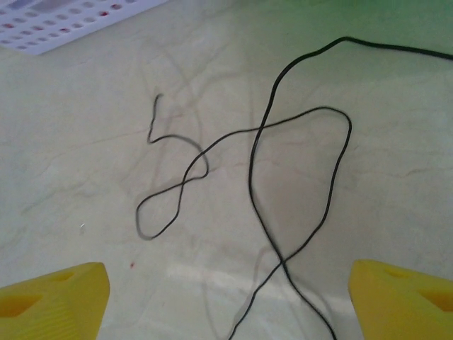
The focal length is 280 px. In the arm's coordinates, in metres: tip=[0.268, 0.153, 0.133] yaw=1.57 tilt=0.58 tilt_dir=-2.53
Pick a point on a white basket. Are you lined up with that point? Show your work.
White basket: at (35, 26)
Spot straight below the gripper: (284, 218)
Error right in the picture ~ -0.197 m
Error up in the picture ~ 0.161 m
Picture right, in the arm's axes = (cos(yaw), sin(yaw)) = (cos(1.57), sin(1.57)) = (0.001, 1.000)
Picture up, in the arm's axes = (-sin(yaw), cos(yaw)) = (-1.000, 0.001)
Move = error right * picture right + error up * picture up = -0.197 * (0.001, 1.000) + 0.161 * (-1.000, 0.001) = (-0.161, -0.197) m
New position = tip + move = (0.268, 0.153) + (-0.161, -0.197) = (0.107, -0.044) m
Distance to move = sqrt((-0.161)**2 + (-0.197)**2) = 0.254 m
Lined up (within 0.02 m)? 0.254 >= 0.02, so no
